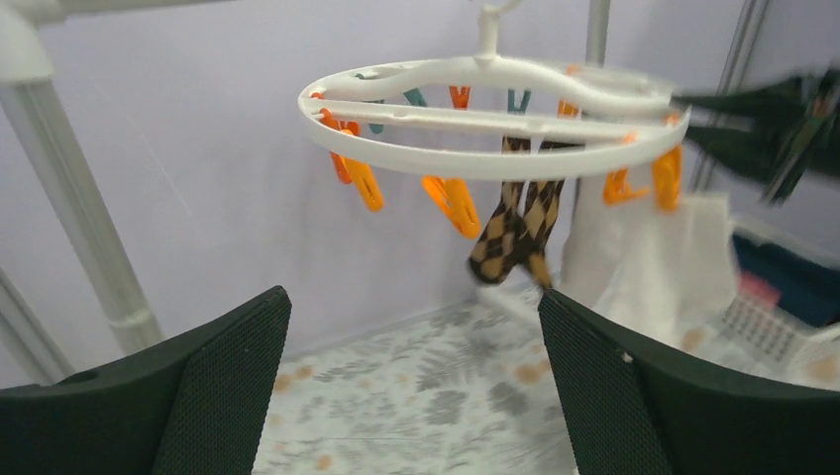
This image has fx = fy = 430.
Relative to the jaws, the side-to-side position of the pole at pixel (30, 101) is 16.6 centimeters left.
